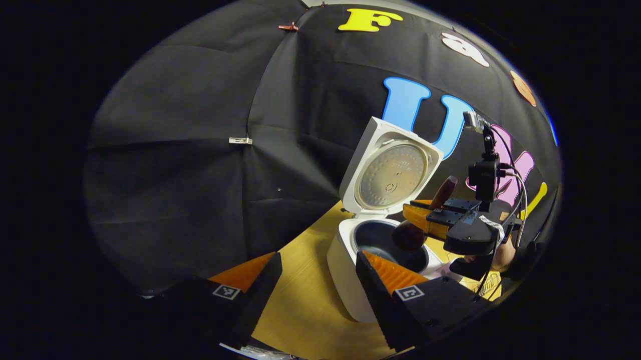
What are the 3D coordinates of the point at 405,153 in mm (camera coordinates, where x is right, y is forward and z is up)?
(186, 307, 76)

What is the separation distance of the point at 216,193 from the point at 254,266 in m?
0.54

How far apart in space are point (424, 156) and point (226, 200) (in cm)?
69.2

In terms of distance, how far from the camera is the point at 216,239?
0.56m

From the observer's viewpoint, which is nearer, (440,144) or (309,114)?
(440,144)

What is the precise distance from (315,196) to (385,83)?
0.64 m

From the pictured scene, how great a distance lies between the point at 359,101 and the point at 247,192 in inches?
24.01

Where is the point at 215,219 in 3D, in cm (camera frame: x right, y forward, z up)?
(-42.8, 53.8, -16.4)

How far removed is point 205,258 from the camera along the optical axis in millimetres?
523

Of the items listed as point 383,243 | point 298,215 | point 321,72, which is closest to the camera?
point 383,243

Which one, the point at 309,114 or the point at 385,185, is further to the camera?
the point at 309,114

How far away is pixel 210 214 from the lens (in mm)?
515

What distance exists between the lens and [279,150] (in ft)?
2.12

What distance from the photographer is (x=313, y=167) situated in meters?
0.71

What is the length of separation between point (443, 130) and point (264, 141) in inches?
26.61

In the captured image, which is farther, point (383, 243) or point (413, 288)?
point (383, 243)

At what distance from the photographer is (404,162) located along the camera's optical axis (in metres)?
0.32

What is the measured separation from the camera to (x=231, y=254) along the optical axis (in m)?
0.64

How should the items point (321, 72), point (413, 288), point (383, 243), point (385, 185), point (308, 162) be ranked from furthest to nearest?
point (308, 162) → point (321, 72) → point (383, 243) → point (385, 185) → point (413, 288)

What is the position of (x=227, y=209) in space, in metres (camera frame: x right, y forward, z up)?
(-0.384, 0.579, -0.119)

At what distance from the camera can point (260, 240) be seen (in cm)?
75.0

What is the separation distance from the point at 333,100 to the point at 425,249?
0.62 metres

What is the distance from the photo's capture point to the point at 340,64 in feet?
1.45
